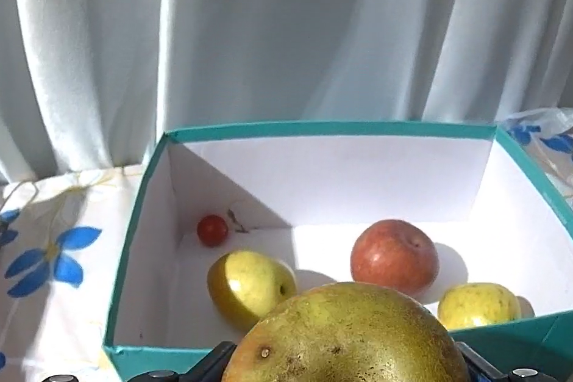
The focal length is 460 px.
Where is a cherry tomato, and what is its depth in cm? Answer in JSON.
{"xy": [212, 229], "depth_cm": 38.9}
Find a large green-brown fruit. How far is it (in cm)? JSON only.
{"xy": [347, 381], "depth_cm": 9.7}
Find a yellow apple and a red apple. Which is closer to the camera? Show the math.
Yellow apple: pixel (246, 281), depth ~ 29.9 cm
Red apple: pixel (395, 254), depth ~ 33.1 cm
Compare the depths: 29.9 < 33.1
Closer to the camera: yellow apple
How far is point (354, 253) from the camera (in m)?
0.348
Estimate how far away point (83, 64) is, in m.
0.378
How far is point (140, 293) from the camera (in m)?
0.260
